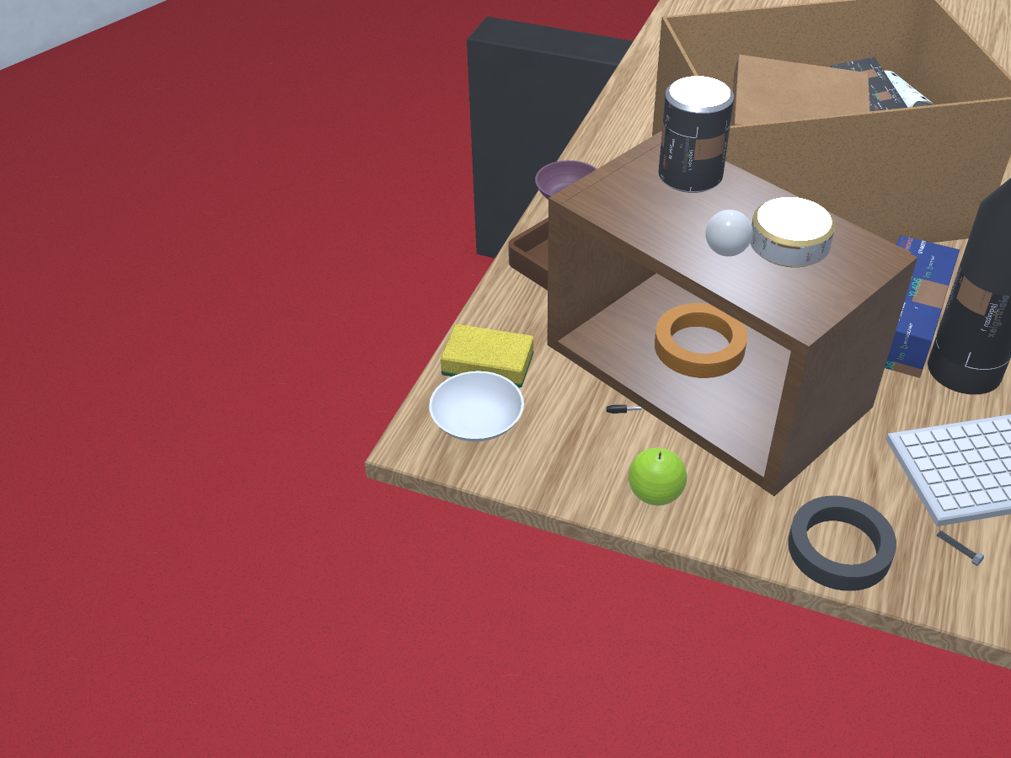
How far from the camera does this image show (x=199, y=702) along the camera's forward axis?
6.845 ft

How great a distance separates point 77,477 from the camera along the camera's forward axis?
8.157ft

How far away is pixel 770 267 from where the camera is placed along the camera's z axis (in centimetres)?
118.4

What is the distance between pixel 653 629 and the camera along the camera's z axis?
2.18 m

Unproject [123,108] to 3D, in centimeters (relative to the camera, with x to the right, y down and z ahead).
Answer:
(-121.9, -86.4, 360.3)

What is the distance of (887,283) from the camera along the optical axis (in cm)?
116.4

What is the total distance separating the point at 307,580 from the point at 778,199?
140.6 cm

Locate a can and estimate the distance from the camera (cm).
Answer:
(695, 133), 122.4 cm

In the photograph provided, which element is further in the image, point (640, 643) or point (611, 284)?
point (640, 643)

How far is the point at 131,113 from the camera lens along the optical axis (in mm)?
3580

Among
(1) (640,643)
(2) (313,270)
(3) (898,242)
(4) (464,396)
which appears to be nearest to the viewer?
(4) (464,396)

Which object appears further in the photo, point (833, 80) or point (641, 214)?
point (833, 80)

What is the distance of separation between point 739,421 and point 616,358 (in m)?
0.17

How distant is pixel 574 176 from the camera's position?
1.69 meters

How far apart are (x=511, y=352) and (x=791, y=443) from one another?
36.3 cm

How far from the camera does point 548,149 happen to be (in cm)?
271.1

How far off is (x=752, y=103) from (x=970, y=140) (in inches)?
11.10

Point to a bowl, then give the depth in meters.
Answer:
(476, 406), 1.356 meters

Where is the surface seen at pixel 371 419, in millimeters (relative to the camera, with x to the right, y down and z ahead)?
(-307, 92, 2598)
